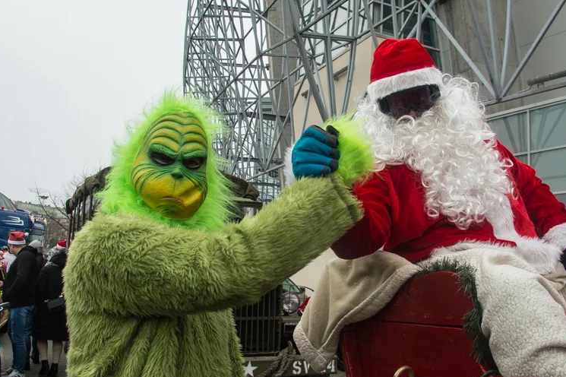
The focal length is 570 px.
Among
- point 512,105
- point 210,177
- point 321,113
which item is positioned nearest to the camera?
point 210,177

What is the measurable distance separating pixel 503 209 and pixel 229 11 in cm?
1825

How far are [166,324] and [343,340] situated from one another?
75cm

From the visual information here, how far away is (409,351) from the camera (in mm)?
1740

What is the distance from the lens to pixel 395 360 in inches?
71.1

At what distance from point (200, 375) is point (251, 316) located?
3794mm

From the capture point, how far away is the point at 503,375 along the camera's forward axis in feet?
4.75

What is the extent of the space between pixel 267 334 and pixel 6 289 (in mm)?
3657

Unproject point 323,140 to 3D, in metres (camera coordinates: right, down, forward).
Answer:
(0.11, -0.13, 1.48)

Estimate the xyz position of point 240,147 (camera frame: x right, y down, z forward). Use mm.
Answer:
(-1485, -1435, 20005)

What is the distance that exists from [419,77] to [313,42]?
1206 centimetres

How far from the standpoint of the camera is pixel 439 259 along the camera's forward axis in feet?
5.63

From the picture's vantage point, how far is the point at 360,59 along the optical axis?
1158 centimetres

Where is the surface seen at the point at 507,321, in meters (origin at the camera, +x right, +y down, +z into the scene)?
(0.59, 0.35, 1.46)

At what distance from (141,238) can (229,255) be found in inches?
8.9

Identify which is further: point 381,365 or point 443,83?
point 443,83

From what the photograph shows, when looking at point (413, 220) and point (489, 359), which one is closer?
point (489, 359)

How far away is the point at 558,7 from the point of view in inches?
271

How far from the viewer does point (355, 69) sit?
38.2 ft

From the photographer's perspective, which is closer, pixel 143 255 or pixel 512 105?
pixel 143 255

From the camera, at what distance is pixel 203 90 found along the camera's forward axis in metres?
28.4

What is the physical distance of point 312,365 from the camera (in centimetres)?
215

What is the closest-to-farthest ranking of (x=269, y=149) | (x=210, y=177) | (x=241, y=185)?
(x=210, y=177), (x=241, y=185), (x=269, y=149)
